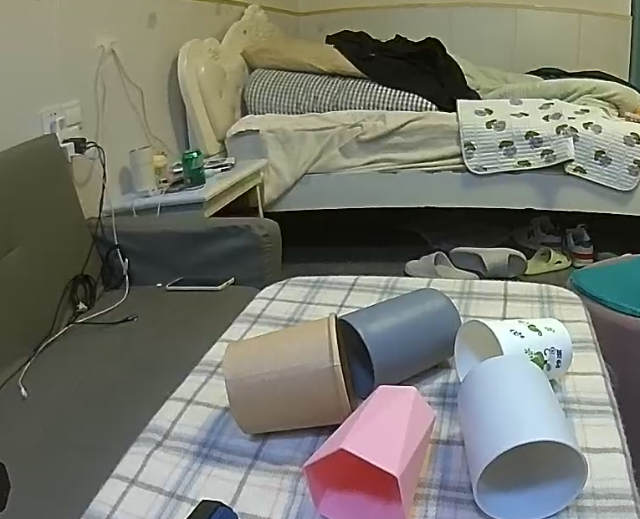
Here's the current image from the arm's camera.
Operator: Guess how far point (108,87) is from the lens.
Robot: About 1.54 m
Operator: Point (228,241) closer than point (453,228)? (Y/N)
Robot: Y
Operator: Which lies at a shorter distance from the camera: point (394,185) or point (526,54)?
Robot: Point (394,185)
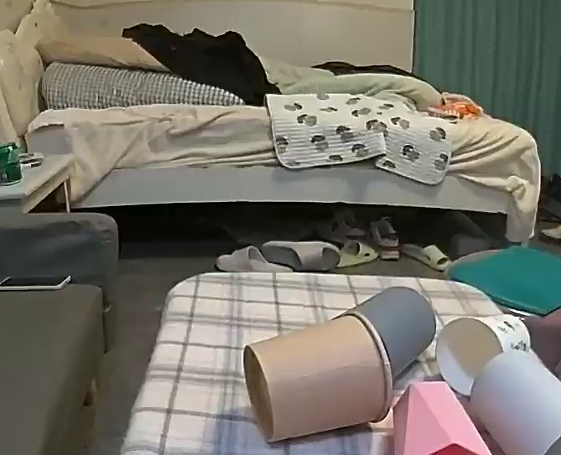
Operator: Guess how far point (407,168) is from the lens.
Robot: About 1.88 m
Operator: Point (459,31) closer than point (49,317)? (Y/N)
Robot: N
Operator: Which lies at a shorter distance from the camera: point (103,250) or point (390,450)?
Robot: Point (390,450)
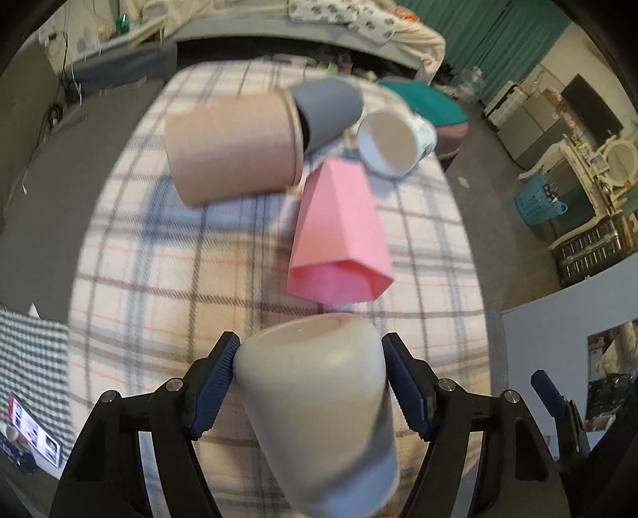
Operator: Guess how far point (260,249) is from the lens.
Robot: About 0.18 m
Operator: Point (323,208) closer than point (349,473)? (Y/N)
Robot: N
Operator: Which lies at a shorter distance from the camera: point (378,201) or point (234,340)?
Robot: Point (234,340)
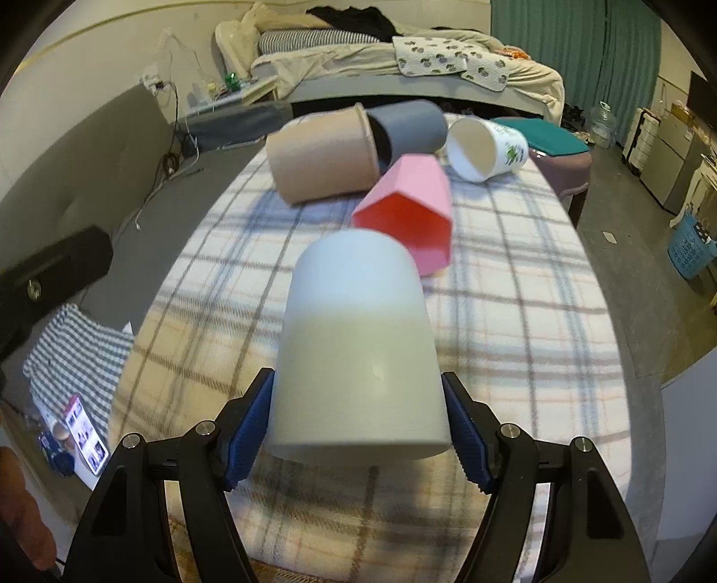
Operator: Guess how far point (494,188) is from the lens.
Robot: About 0.25 m
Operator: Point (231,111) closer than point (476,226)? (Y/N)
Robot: N
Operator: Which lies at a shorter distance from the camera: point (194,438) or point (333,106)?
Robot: Point (194,438)
